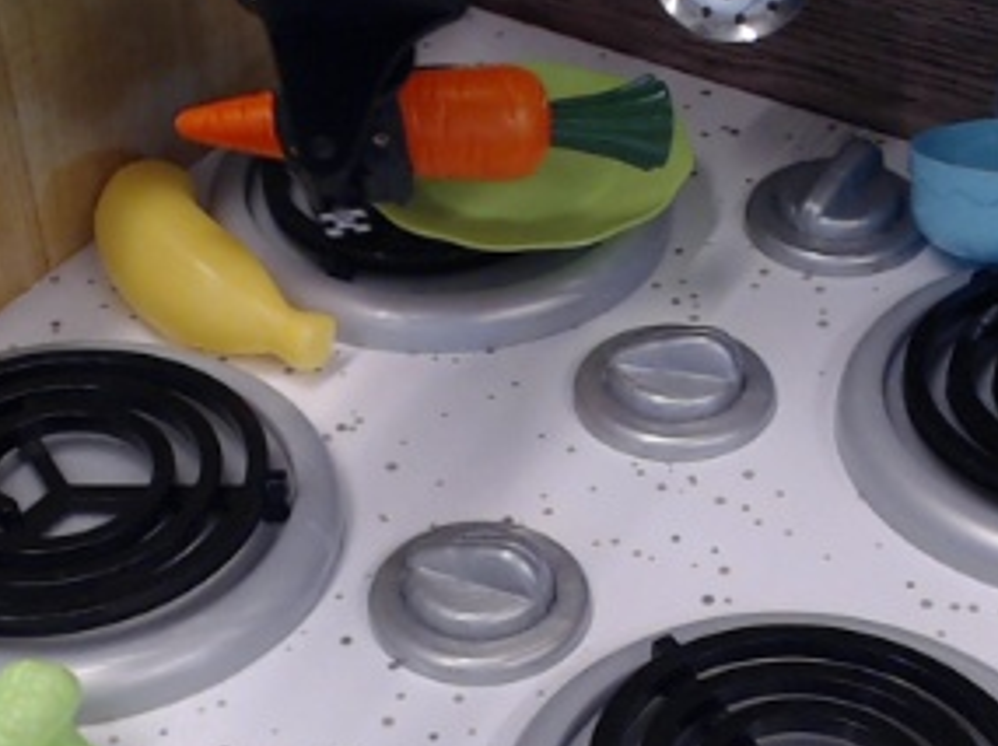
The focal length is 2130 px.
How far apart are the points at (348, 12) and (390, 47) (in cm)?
1.2
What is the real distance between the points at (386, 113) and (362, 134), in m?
0.008
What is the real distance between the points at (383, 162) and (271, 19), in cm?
4.4
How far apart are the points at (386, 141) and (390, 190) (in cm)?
3.8
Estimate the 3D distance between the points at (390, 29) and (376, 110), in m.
0.020
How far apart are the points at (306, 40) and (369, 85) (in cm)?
2.0
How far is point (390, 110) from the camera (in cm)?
50.2
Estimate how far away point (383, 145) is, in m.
0.505
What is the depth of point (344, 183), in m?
0.494
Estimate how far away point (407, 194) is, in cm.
53.2
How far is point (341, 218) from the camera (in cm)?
50.2
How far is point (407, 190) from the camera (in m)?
0.531
